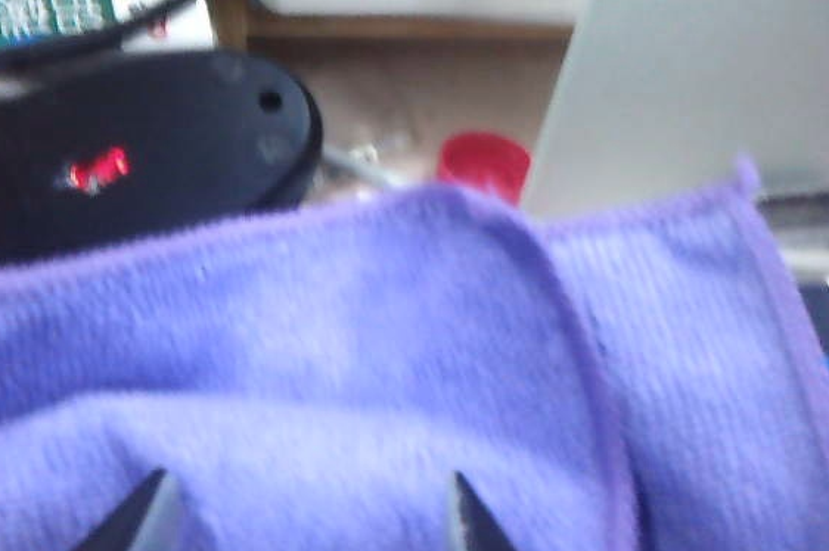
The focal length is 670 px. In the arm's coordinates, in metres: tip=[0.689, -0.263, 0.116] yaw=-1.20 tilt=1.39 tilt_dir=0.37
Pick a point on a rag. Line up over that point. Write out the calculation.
Rag: at (332, 360)
Going straight down, the gripper lands at: (306, 522)
Gap right in the image ≈ 0.002 m
Gap up in the image ≈ 0.032 m
Image right, in the arm's axes = (cos(yaw), sin(yaw)) = (cos(-1.20), sin(-1.20)) = (0.362, -0.932)
Image up, in the arm's axes = (-sin(yaw), cos(yaw)) = (0.932, 0.362)
Move = gap right × image right + gap up × image up = 0.002 × (0.362, -0.932) + 0.032 × (0.932, 0.362) = (0.031, 0.010) m
New position = tip + move = (0.689, -0.263) + (0.031, 0.010) = (0.720, -0.253) m
Length of the move = √(0.031² + 0.010²) = 0.033 m
Lined up to begin with (within 0.02 m)? 0.033 ≥ 0.02, so no
